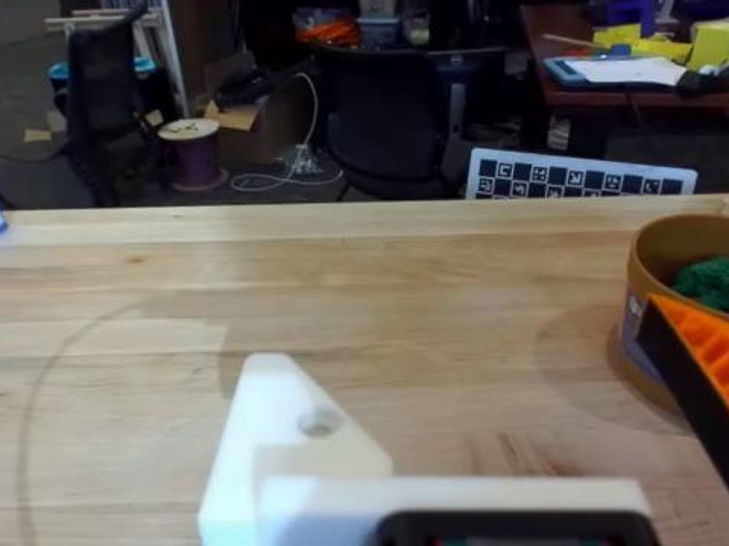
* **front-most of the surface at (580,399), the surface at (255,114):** the surface at (580,399)
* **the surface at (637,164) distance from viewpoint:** 1.54 metres
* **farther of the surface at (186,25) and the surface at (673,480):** the surface at (186,25)
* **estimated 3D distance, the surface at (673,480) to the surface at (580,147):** 1.40 metres
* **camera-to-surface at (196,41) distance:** 3.29 metres
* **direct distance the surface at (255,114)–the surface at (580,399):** 2.90 metres
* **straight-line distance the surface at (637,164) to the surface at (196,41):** 2.68 metres
